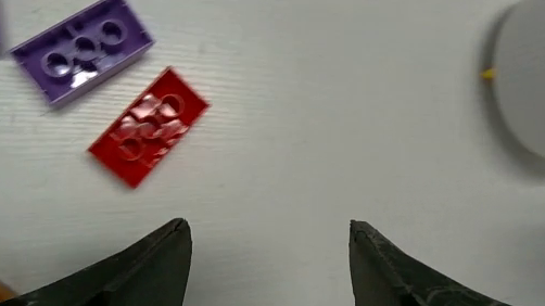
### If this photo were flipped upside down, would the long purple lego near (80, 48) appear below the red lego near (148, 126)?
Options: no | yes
yes

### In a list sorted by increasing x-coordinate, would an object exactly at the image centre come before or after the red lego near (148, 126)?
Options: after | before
after

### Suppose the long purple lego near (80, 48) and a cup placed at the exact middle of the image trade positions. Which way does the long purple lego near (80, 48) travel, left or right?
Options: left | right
right

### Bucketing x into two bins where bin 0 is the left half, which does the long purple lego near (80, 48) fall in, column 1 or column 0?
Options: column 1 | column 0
column 0

